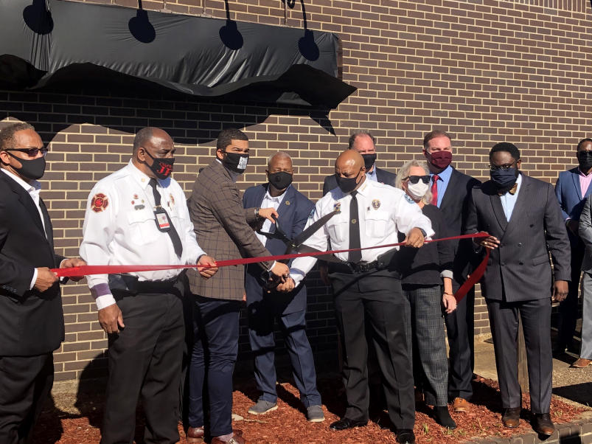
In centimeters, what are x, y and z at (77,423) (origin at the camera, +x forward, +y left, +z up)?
(578, 184, -170)

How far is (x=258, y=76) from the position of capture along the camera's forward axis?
714 centimetres

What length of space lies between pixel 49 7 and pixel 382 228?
3.63 m

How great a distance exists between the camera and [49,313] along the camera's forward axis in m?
4.30

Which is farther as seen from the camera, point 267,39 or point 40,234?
point 267,39

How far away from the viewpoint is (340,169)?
5.36 metres

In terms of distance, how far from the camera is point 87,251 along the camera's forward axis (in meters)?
4.24

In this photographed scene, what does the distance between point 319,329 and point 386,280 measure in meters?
2.55

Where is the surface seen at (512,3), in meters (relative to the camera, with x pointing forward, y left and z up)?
(8.75, -2.78, 2.81)

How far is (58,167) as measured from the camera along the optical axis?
650 cm

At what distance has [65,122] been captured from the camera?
257 inches

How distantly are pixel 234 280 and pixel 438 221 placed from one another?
1.86m

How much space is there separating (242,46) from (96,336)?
129 inches

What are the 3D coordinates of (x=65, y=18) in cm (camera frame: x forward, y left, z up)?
(628, 211, 187)

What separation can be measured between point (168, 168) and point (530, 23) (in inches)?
246

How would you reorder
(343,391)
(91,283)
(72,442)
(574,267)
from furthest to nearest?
(574,267), (343,391), (72,442), (91,283)

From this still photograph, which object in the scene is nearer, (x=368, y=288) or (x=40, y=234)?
(x=40, y=234)

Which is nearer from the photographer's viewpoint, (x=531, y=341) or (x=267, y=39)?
(x=531, y=341)

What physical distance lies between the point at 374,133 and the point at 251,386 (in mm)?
3193

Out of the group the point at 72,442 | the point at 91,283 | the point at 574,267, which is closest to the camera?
the point at 91,283

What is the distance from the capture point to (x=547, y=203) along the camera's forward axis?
5527mm

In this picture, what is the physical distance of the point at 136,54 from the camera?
658 cm

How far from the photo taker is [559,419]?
223 inches
